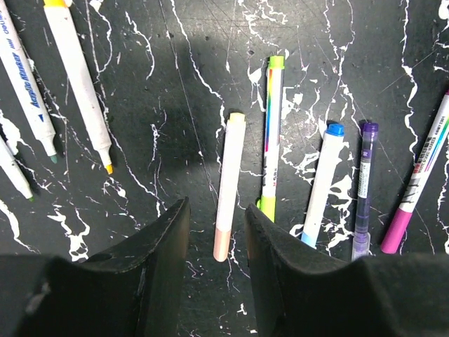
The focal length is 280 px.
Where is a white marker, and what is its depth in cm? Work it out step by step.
Position in the image: (59, 20)
Endpoints: (72, 88), (91, 82)
Size in the image = sqrt((91 - 72)**2 + (88 - 82)**2) = 20 px
Physical size ~ 1.2 cm
Depth = focal length * physical size / size in the image = 280 * 1.2 / 20 = 16.8 cm
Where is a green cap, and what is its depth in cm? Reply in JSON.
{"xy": [276, 61], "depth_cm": 17.3}
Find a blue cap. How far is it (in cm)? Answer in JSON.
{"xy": [335, 129], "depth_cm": 19.2}
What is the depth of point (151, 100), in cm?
18.6
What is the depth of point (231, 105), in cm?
19.1
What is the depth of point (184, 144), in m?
0.200
